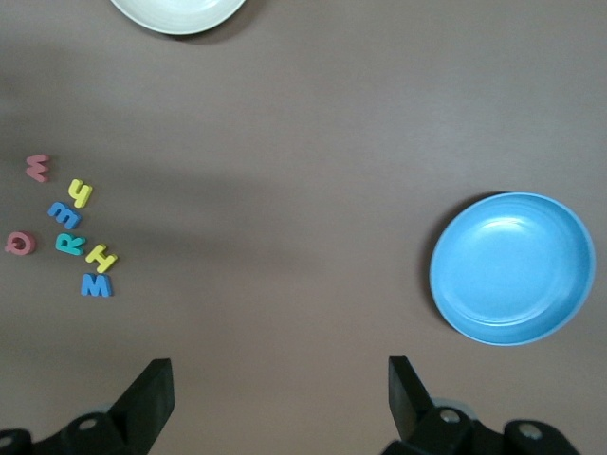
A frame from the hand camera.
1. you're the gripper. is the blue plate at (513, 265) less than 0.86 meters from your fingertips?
Yes
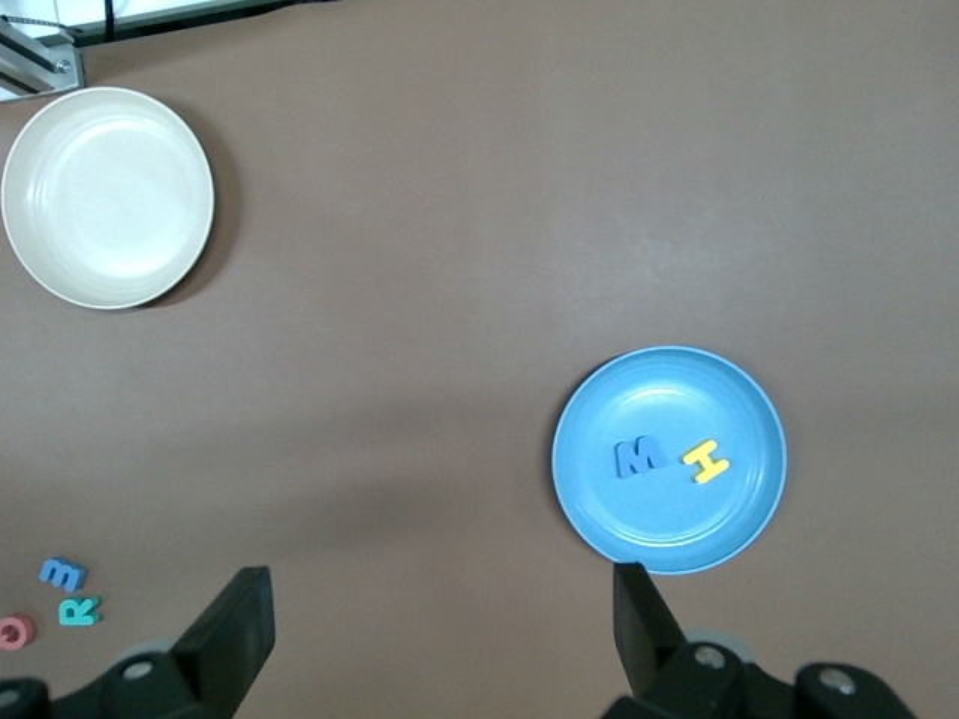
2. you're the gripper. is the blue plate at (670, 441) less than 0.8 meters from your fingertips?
Yes
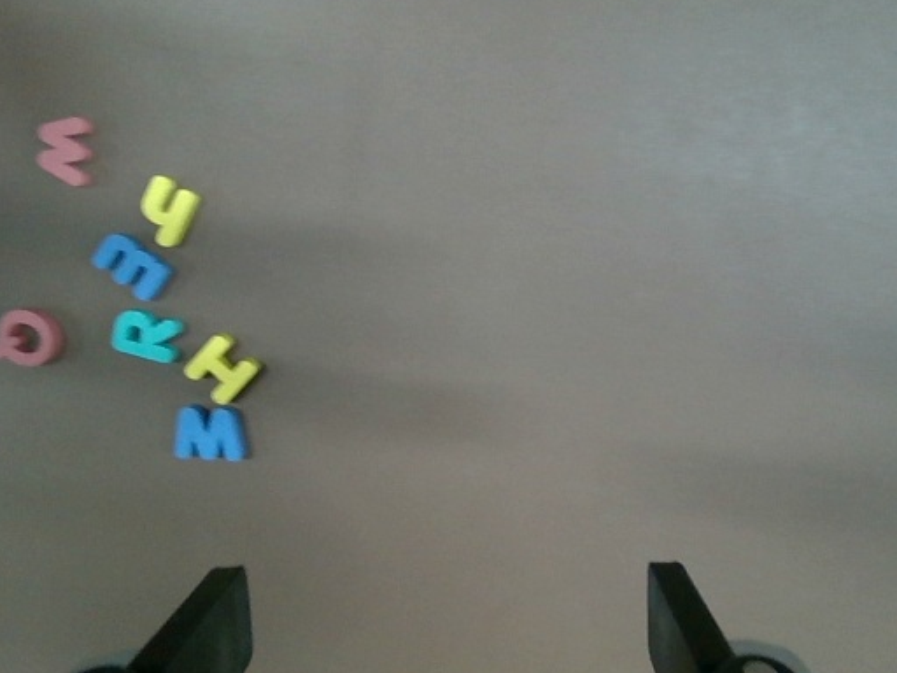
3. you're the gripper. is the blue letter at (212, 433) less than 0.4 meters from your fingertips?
Yes
